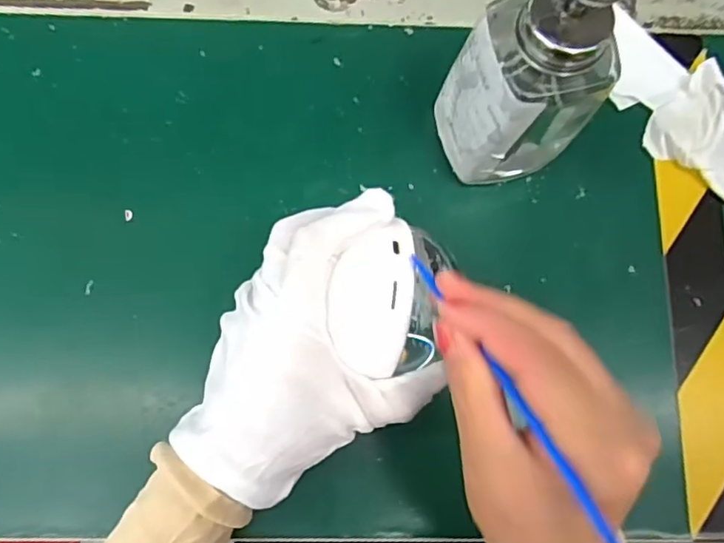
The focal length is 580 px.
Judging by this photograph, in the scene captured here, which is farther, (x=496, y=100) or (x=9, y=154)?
(x=9, y=154)

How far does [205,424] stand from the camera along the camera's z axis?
0.798 feet

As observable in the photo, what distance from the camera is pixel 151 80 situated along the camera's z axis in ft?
1.15

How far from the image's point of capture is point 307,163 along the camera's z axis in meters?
0.35

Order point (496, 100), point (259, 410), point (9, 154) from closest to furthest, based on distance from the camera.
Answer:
1. point (259, 410)
2. point (496, 100)
3. point (9, 154)

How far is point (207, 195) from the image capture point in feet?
1.09

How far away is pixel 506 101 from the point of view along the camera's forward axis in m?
0.28

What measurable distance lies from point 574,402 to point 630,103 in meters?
0.26

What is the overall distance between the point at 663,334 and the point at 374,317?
0.630 feet

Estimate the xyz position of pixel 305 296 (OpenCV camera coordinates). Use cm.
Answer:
(-2.4, 1.1, 23.9)

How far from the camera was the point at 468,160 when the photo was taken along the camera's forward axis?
326 mm

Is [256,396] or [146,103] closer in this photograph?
[256,396]

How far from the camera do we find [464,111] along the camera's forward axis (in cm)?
31.8

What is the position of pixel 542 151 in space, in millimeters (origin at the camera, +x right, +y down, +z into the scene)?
(98, -64, 342)

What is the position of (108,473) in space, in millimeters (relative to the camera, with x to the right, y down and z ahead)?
(-133, 106, 281)

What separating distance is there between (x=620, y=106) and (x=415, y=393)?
238 millimetres

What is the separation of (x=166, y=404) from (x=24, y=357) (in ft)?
0.27

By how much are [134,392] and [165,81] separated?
185 mm

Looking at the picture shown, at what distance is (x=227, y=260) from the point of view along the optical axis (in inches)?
12.63

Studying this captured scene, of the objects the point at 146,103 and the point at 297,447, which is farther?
the point at 146,103

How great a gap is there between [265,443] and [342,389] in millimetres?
40

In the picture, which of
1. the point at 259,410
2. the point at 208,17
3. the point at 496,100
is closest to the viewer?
the point at 259,410

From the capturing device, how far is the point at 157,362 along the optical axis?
30.0 cm
